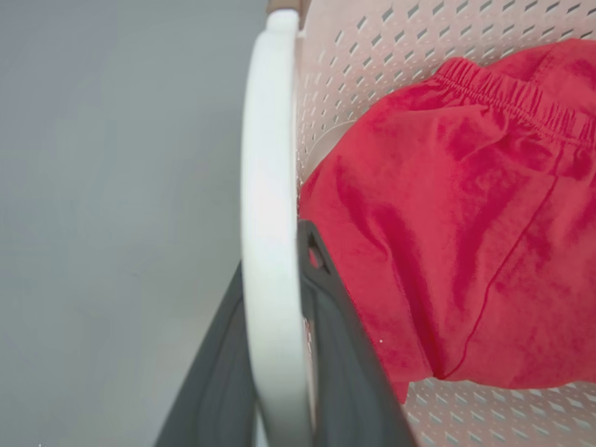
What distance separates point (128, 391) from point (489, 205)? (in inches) Looks like 9.4in.
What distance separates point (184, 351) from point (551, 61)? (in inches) Looks like 10.3in.
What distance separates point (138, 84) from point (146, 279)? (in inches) Looks like 5.4in.
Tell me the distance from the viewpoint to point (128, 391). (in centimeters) Approximately 19.2cm.
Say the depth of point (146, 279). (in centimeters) I'd say 19.7cm.
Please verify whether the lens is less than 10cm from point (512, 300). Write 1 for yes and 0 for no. 0
